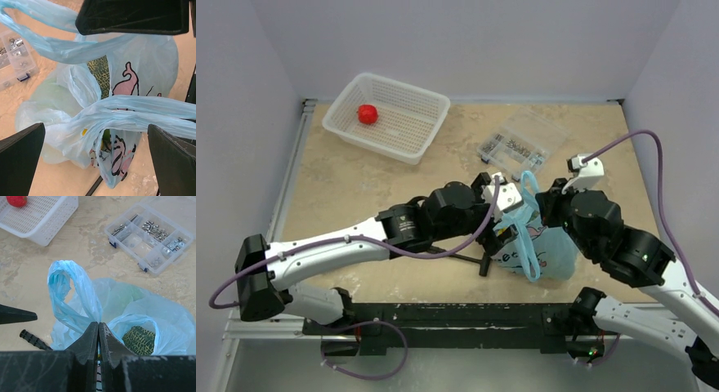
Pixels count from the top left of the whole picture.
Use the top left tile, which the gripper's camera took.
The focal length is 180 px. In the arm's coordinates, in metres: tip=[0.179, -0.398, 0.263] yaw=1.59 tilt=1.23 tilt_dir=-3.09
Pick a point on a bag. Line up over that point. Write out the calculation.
Bag: at (121, 81)
Going straight down, the gripper lands at: (99, 137)
Error right in the image: about 0.025 m
Error up in the image: about 0.069 m
Image right, in the arm's axes = (cos(yaw), sin(yaw)) = (cos(1.59), sin(1.59)) = (-0.019, 1.000)
Image up, in the arm's axes = (-sin(yaw), cos(yaw)) = (-1.000, -0.019)
Move = error right * image right + error up * image up = 0.025 * (-0.019, 1.000) + 0.069 * (-1.000, -0.019) = (-0.069, 0.024) m
Target = tip + move = (0.179, -0.398) + (-0.069, 0.024) = (0.110, -0.374) m
Length of the move = sqrt((-0.069)^2 + 0.024^2) = 0.073 m
Lined up to begin with (within 0.02 m)? 0.073 >= 0.02, so no
